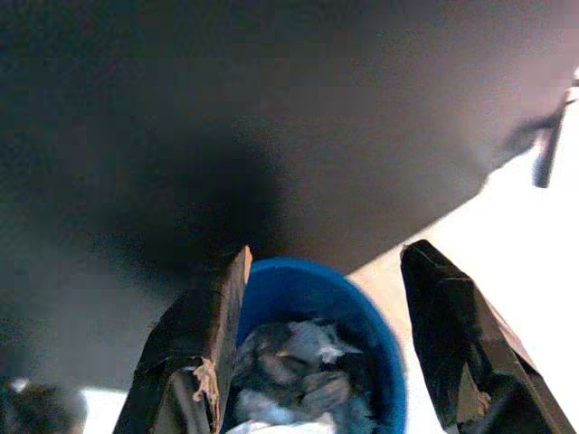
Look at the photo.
distance from camera to the spot at (200, 326)	2.7 inches
the spot at (465, 375) distance from viewpoint	2.7 inches
the spot at (539, 172) camera range	28.5 inches
distance camera to the spot at (308, 380)	17.4 inches
camera distance difference the spot at (533, 147) vs the spot at (328, 380)	11.6 inches
